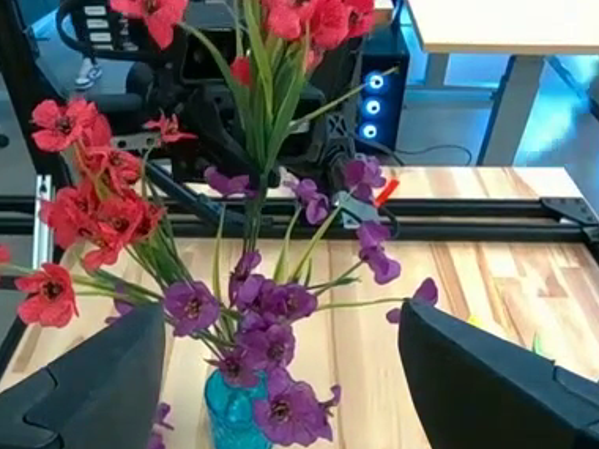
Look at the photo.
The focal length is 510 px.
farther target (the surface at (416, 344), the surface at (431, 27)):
surface at (431, 27)
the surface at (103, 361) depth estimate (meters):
0.07
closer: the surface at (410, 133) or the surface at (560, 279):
surface at (560, 279)
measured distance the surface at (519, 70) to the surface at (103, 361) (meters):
1.77
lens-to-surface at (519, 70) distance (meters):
1.63
